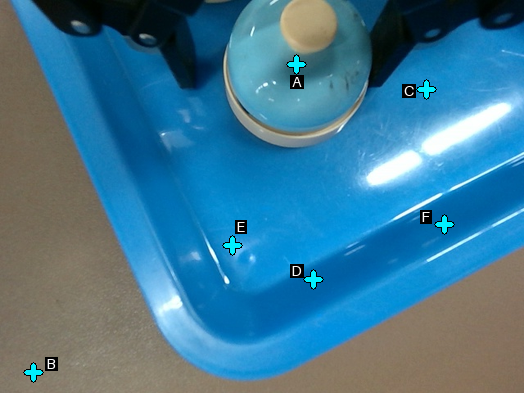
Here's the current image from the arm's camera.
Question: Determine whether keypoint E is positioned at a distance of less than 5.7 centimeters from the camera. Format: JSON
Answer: {"value": false}

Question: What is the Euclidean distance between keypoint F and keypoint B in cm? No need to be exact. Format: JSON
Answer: {"value_cm": 19}

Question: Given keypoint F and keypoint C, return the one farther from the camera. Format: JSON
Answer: {"value": "keypoint C"}

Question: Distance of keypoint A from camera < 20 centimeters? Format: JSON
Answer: {"value": true}

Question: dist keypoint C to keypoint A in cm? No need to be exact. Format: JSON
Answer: {"value_cm": 8}

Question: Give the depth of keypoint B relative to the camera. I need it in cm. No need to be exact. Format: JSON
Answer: {"value_cm": 14}

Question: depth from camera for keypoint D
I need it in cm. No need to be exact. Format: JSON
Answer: {"value_cm": 13}

